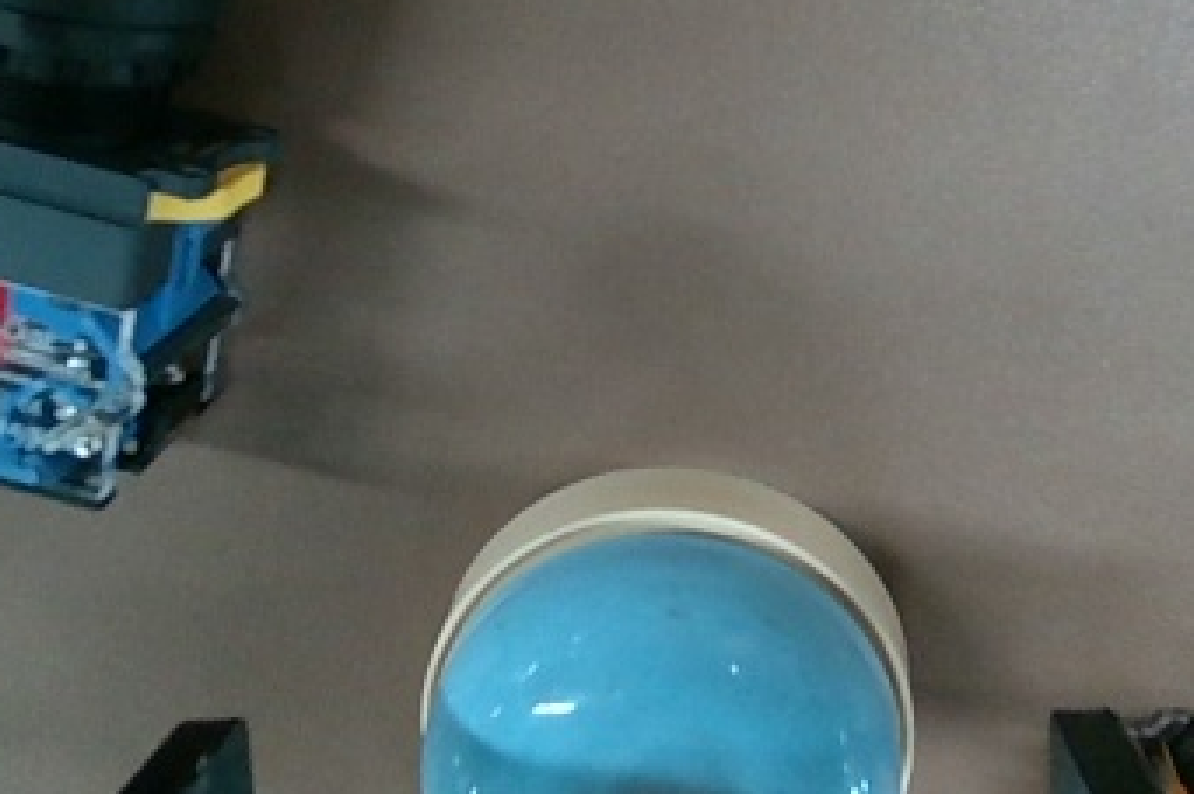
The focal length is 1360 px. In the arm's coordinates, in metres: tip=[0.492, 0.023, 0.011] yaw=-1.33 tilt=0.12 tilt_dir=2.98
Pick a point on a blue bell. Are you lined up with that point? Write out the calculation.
Blue bell: pixel (667, 725)
Where the gripper would land: (650, 739)
Gap right in the picture ≈ 0.004 m
Gap up in the picture ≈ 0.010 m
Picture right, in the arm's axes = (cos(yaw), sin(yaw)) = (cos(-1.33), sin(-1.33)) = (0.238, -0.971)
Picture up, in the arm's axes = (-sin(yaw), cos(yaw)) = (0.971, 0.238)
Move = gap right × picture right + gap up × picture up = 0.004 × (0.238, -0.971) + 0.010 × (0.971, 0.238) = (0.011, -0.002) m
Target = tip + move = (0.492, 0.023) + (0.011, -0.002) = (0.503, 0.021) m
Length of the move = √(0.011² + (-0.002)²) = 0.011 m
Lined up (within 0.02 m)? 0.011 < 0.02, so yes
